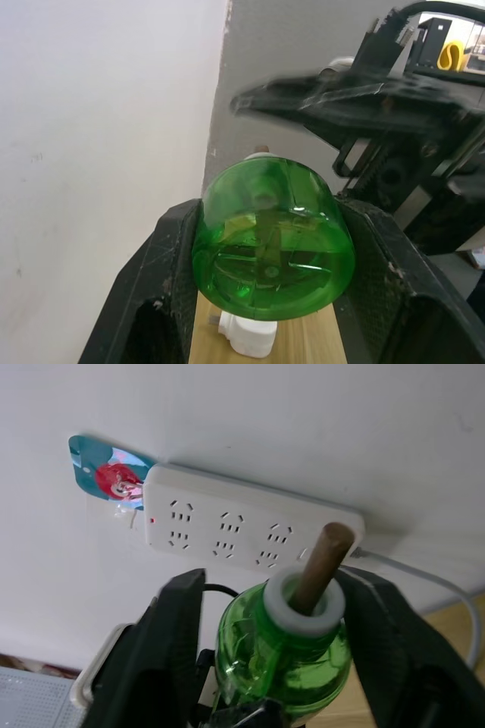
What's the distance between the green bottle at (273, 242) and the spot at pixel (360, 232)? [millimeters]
Roughly 22 mm
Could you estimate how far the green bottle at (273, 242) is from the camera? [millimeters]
Roughly 75 mm
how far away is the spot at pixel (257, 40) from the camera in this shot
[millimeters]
Roughly 623 mm
